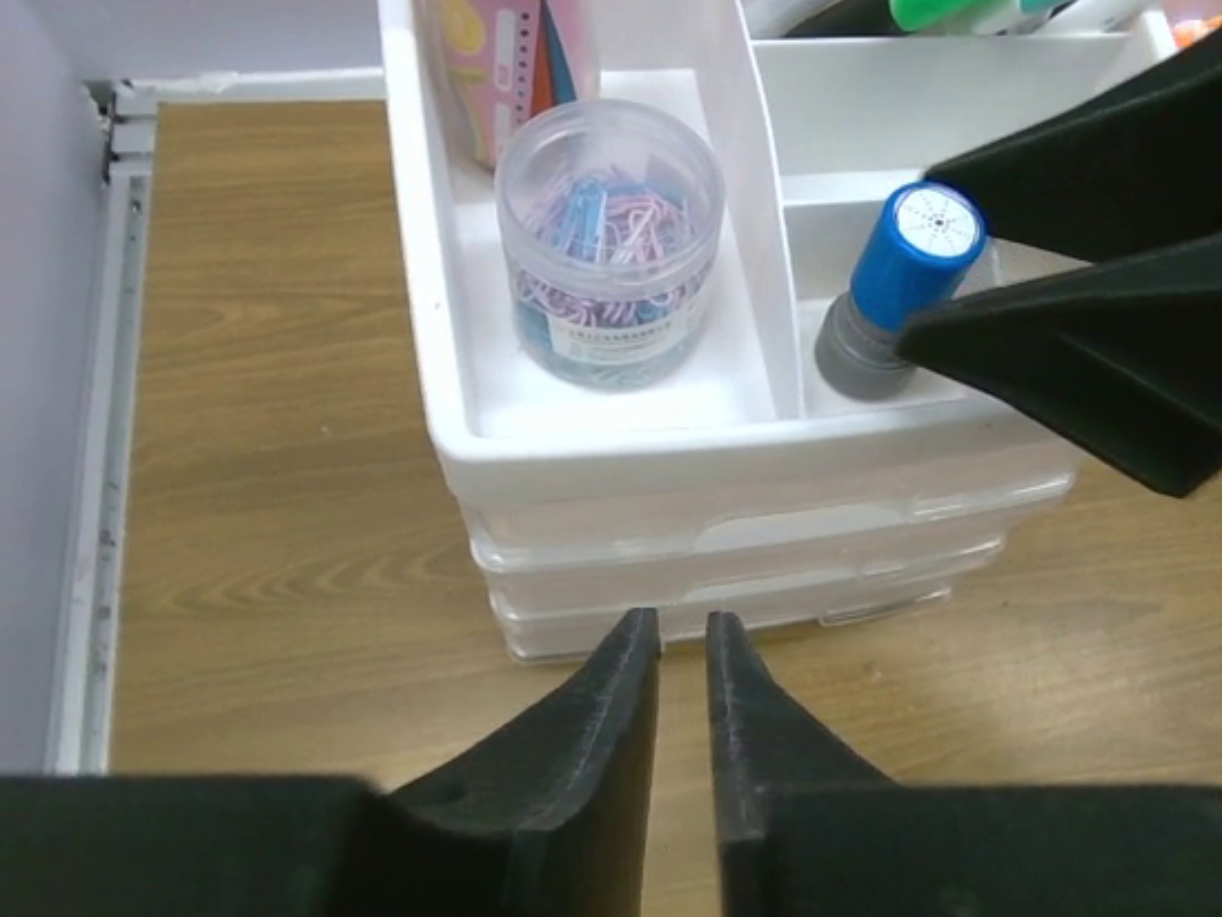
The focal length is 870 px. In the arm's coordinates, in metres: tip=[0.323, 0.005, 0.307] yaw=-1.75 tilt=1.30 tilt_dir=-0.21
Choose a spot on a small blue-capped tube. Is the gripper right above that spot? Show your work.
Small blue-capped tube: at (927, 241)
Where the gripper would land: (630, 810)
Gap right in the picture ≈ 0.061 m
Gap up in the picture ≈ 0.108 m
Picture right, in the arm's axes = (cos(yaw), sin(yaw)) = (cos(-1.75), sin(-1.75)) = (-0.178, -0.984)
Picture up, in the arm's axes = (-sin(yaw), cos(yaw)) = (0.984, -0.178)
Move = gap right · picture right + gap up · picture up = 0.061 · (-0.178, -0.984) + 0.108 · (0.984, -0.178) = (0.095, -0.079) m
Goal = tip + move = (0.323, 0.005) + (0.095, -0.079) = (0.418, -0.074) m
Length of the move = √(0.095² + (-0.079)²) = 0.124 m
Lined up (within 0.02 m)? 0.124 ≥ 0.02, so no
